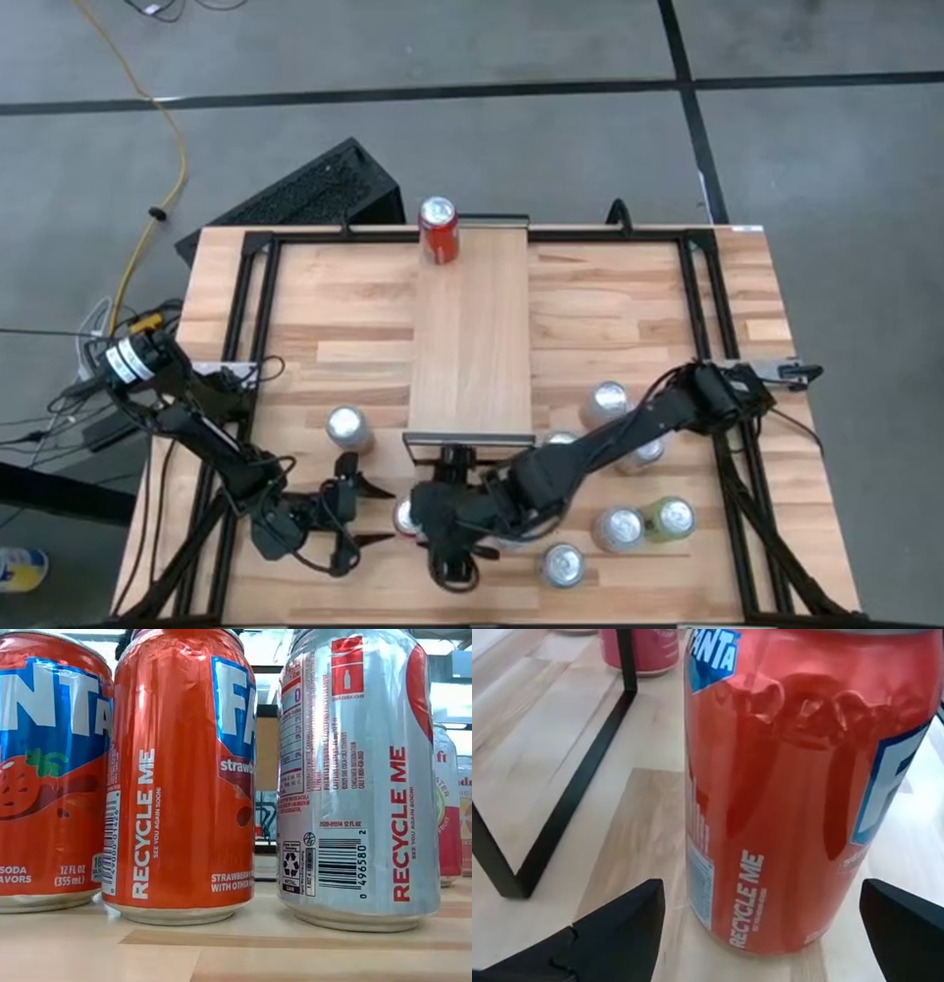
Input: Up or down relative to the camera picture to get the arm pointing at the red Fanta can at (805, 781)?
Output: Up
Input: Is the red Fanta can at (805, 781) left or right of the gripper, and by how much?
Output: Right 0.8 cm
